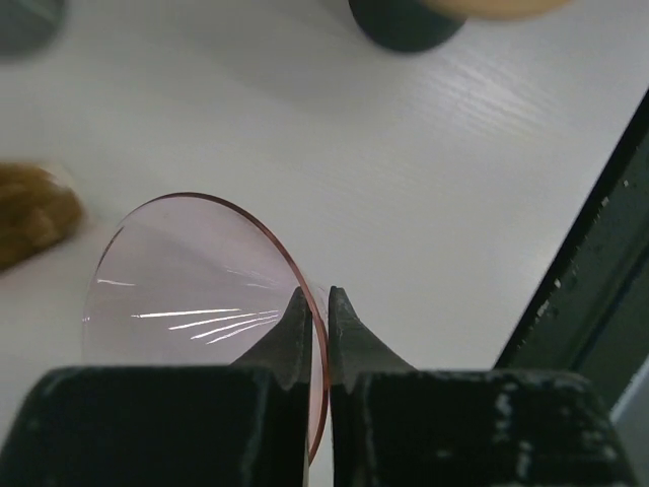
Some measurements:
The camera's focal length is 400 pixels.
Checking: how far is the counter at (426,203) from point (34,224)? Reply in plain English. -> Roughly 0.268 m.
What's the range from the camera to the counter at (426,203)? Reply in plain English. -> Depth: 0.311 m.
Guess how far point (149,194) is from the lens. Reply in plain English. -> Around 0.292 m.
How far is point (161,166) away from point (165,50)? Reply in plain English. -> I'd say 0.079 m.
